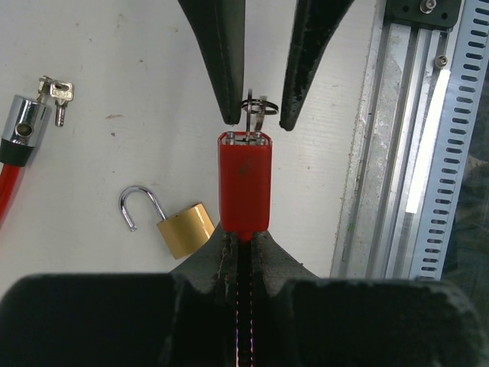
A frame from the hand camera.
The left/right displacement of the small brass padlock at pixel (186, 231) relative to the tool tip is 5.7 centimeters left.
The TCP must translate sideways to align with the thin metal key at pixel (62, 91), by 16.8 centimeters left.
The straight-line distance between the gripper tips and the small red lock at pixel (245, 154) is 5.9 centimeters.
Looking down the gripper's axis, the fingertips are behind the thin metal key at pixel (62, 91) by 15.5 centimeters.
